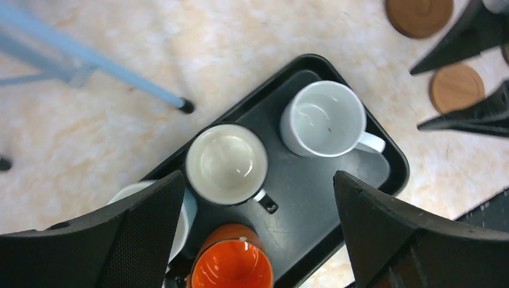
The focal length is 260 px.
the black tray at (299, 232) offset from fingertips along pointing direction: 61 mm.
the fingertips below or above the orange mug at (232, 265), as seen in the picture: Above.
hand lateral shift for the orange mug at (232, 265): Left: 35 mm.
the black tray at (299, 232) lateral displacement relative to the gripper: Right: 59 mm.
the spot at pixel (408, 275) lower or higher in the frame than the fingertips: Lower.
